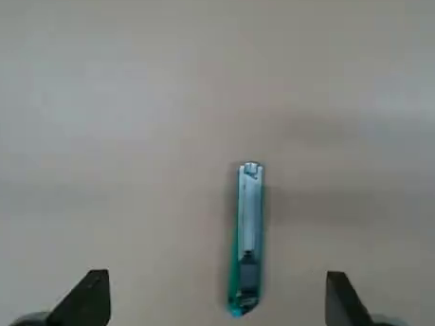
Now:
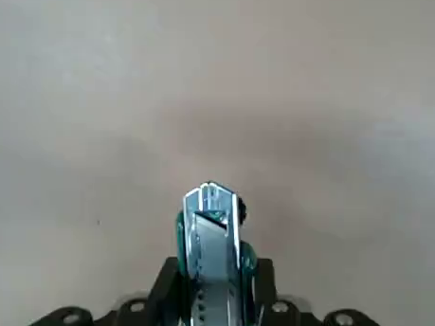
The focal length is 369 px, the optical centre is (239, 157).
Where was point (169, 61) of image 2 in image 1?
[189, 99]
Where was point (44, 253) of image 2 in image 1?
[146, 227]
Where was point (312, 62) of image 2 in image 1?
[269, 78]
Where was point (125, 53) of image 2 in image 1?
[165, 101]
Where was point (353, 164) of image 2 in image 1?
[311, 129]
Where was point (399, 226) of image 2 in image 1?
[350, 159]
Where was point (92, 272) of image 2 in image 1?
[175, 232]
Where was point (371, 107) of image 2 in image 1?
[311, 94]
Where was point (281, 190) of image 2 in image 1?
[272, 155]
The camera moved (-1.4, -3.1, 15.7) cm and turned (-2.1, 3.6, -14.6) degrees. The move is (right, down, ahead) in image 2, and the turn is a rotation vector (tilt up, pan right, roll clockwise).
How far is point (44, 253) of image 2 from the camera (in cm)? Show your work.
In image 1: (146, 227)
Lens distortion: small
Corrected for the turn = (146, 227) rotated by (2.1, -3.6, 14.6) degrees = (108, 185)
Parallax in y = 185 - 253 = -68 px
Pixels from centre = 185 - 157 = 28 px
Depth = (focal length * move down - pixels from centre * move ahead) / parallax = (369 * (-3.1) - 28 * 15.7) / (-68) = (-1143.9 - 439.6) / (-68) = -1583.5 / (-68) = 23.3 cm
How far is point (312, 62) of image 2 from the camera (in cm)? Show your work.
In image 1: (269, 78)
Lens distortion: small
Corrected for the turn = (269, 78) rotated by (2.1, -3.6, 14.6) degrees = (267, 72)
Parallax in x = 267 - 312 = -45 px
Pixels from centre = 267 - 239 = 28 px
Depth = (focal length * move right - pixels from centre * move ahead) / parallax = (369 * (-1.4) - 28 * 15.7) / (-45) = (-516.6 - 439.6) / (-45) = -956.2 / (-45) = 21.2 cm
